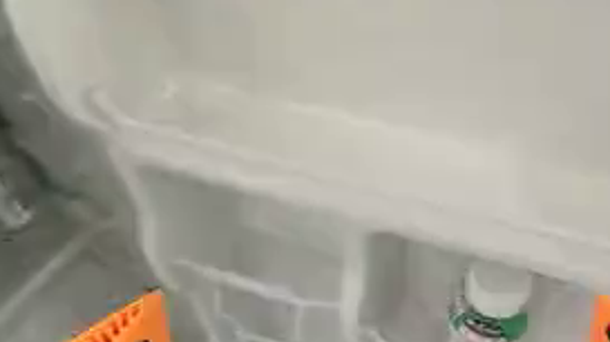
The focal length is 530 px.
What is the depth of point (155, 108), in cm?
30.7
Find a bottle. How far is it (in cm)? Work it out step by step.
Position in the image: (494, 293)
Edges: (450, 324), (523, 333)
Span in the image = sqrt((523 - 450)^2 + (333 - 324)^2) = 74 px
Real span ≈ 4.6 cm
Depth = focal length * real span / span in the image = 530 * 4.6 / 74 = 32.9 cm
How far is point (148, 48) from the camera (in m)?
0.298
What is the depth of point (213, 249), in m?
0.387
